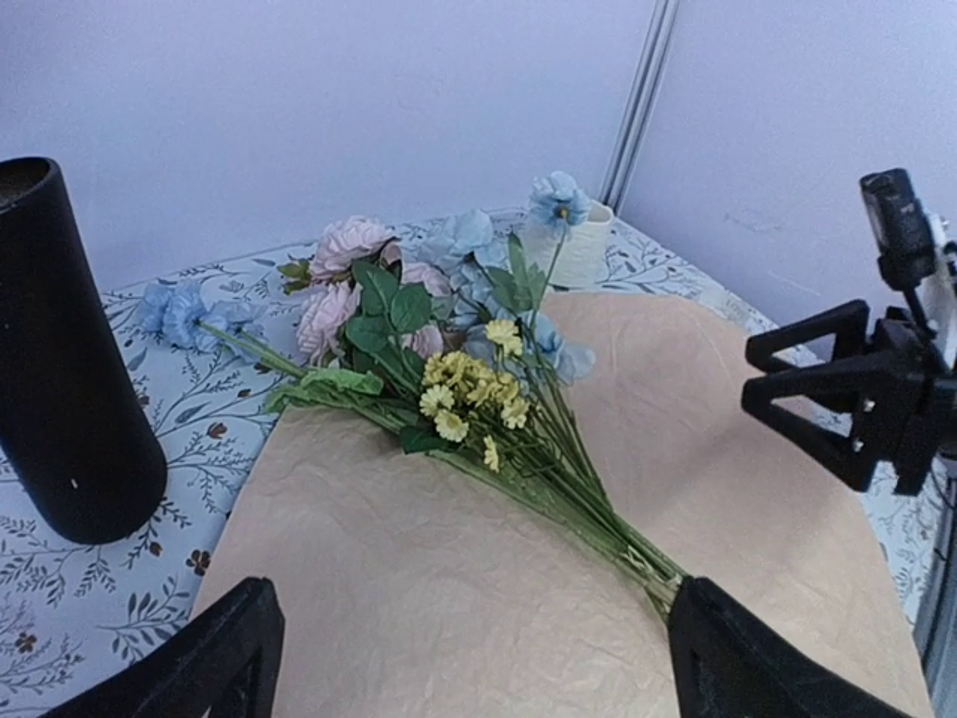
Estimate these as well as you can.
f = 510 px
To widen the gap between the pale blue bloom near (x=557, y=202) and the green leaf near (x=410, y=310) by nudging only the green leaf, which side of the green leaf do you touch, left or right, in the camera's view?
right

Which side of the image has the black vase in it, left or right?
left

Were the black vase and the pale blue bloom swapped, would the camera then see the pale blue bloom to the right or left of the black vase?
left

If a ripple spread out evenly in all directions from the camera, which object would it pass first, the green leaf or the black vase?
the black vase

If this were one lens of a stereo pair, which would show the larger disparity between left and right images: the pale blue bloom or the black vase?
the black vase

